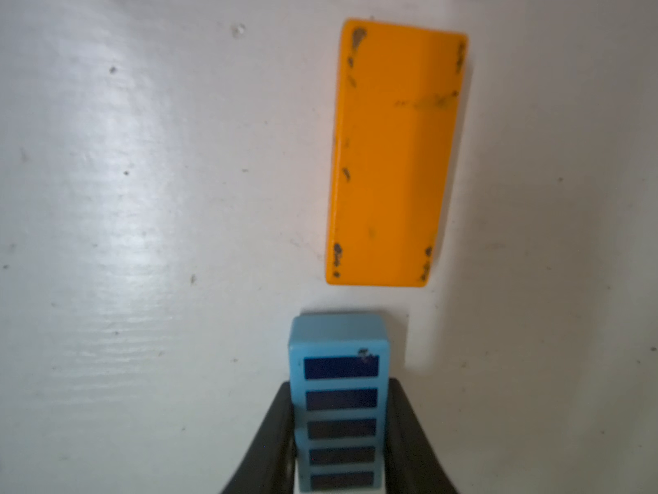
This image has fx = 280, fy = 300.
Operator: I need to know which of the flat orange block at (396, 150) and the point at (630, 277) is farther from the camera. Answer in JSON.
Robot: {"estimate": "point at (630, 277)"}
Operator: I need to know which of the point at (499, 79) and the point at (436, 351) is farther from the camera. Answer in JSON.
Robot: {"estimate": "point at (436, 351)"}
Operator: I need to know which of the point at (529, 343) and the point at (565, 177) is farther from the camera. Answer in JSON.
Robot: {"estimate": "point at (529, 343)"}
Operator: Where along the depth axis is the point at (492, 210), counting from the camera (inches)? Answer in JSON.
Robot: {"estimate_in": 3.6}
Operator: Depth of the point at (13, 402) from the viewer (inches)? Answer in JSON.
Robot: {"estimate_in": 3.6}
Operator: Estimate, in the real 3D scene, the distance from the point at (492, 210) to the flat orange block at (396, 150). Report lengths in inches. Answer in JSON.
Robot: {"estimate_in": 1.8}
